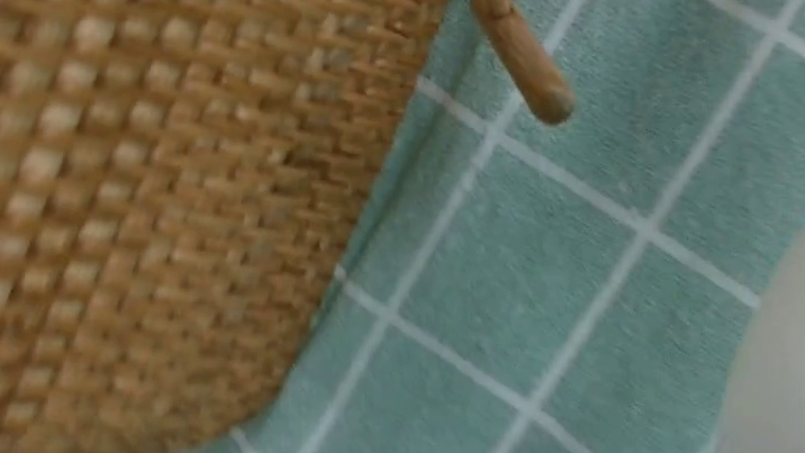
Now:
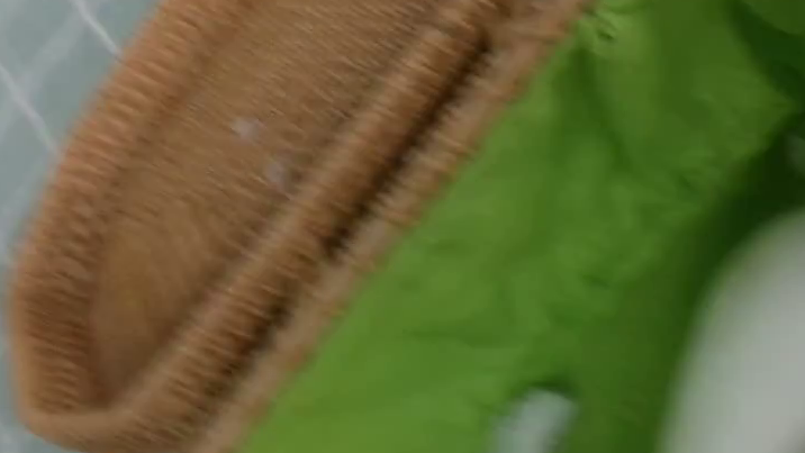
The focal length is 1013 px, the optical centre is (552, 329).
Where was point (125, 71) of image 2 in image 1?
out of view
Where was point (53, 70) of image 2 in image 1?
out of view
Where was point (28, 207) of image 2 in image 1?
out of view
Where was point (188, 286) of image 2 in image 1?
out of view
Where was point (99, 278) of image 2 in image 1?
out of view
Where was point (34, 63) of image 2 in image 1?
out of view
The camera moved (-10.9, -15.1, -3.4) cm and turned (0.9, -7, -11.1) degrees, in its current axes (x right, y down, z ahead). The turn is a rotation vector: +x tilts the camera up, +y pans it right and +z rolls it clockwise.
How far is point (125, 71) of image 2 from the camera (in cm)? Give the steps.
Match in image 1: out of view, so can't triangulate
Depth ≈ 35.9 cm
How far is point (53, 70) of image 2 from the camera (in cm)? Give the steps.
Match in image 1: out of view, so can't triangulate
Depth ≈ 42.6 cm
